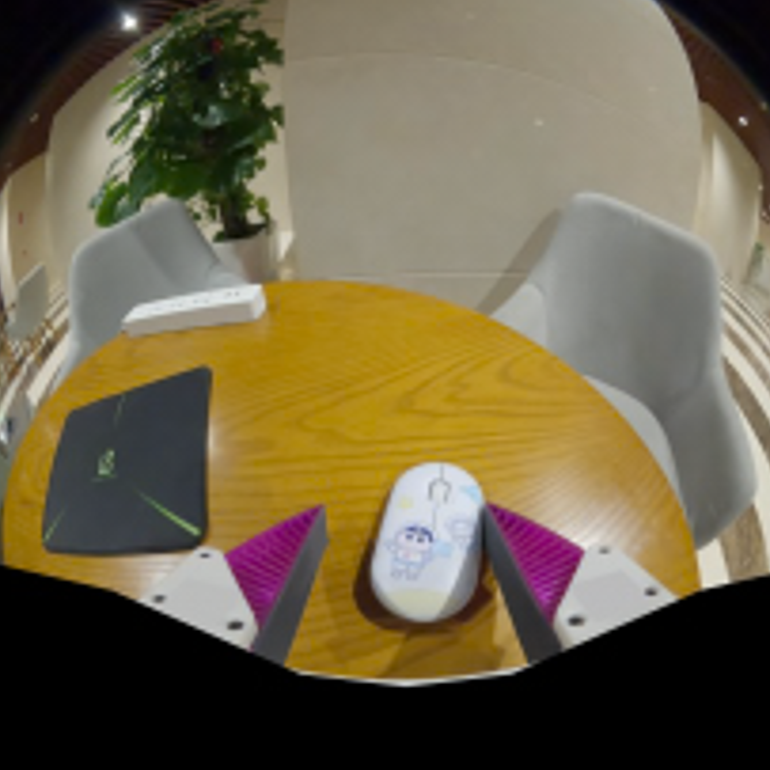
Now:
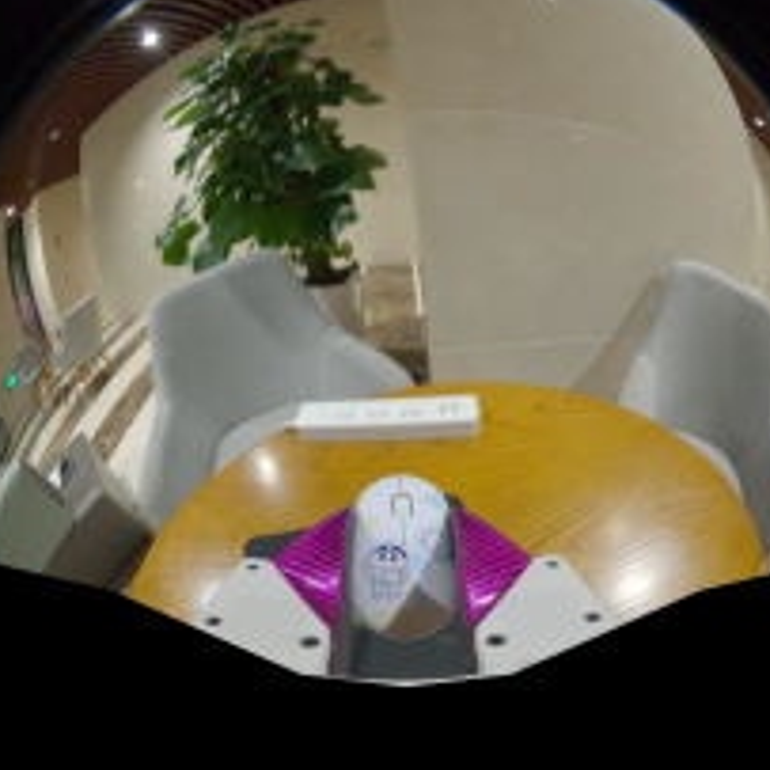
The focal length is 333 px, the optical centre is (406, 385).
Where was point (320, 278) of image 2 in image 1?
[235, 233]
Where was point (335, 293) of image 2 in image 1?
[247, 247]
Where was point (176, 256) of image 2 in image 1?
[107, 217]
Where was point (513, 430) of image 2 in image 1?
[297, 315]
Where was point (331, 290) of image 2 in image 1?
[244, 243]
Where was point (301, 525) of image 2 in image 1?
[102, 398]
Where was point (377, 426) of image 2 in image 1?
[175, 315]
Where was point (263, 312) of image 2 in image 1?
[161, 256]
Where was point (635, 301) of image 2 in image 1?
[530, 236]
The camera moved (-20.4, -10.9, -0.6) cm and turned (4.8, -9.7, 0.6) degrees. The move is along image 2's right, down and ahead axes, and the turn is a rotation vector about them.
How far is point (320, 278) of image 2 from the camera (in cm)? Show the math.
Match in image 1: (235, 233)
Lens distortion: too large to triangulate
Depth: about 163.9 cm
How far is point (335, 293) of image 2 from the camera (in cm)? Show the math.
Match in image 1: (247, 247)
Lens distortion: too large to triangulate
Depth: about 165.4 cm
